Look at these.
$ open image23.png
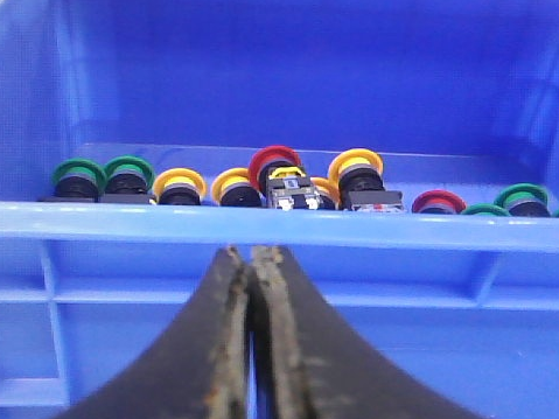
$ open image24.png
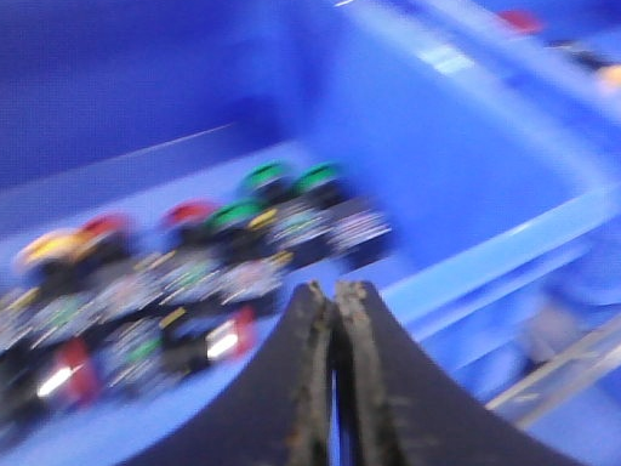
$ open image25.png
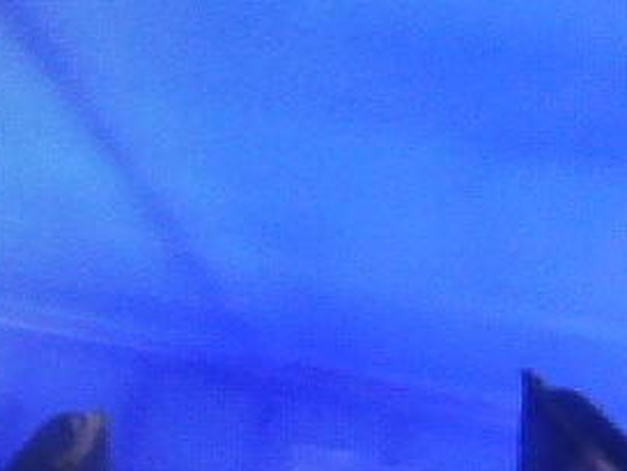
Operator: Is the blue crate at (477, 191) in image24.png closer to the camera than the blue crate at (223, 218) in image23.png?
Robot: no
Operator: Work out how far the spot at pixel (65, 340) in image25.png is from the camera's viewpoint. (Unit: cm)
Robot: 19.4 centimeters
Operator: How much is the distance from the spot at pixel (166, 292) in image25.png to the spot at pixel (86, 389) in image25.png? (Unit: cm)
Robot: 3.3 centimeters
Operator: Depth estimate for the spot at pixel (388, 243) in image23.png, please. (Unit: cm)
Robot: 16.7 centimeters
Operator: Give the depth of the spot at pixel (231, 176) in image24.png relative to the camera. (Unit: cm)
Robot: 46.8 centimeters
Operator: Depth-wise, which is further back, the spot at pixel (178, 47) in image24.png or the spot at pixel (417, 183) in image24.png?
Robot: the spot at pixel (178, 47) in image24.png
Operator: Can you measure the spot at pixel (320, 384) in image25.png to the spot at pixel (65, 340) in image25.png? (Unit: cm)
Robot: 4.6 centimeters
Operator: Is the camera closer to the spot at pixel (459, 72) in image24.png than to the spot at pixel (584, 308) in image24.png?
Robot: yes
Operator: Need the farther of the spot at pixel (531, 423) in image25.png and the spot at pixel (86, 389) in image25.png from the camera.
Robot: the spot at pixel (86, 389) in image25.png
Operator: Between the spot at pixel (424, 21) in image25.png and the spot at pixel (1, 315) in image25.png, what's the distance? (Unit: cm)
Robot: 12.8 centimeters
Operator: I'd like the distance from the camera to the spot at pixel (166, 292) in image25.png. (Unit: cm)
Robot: 16.5 centimeters
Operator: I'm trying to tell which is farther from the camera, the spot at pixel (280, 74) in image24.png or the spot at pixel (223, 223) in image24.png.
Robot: the spot at pixel (280, 74) in image24.png
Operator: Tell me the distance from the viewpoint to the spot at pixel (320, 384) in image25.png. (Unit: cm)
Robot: 18.2 centimeters
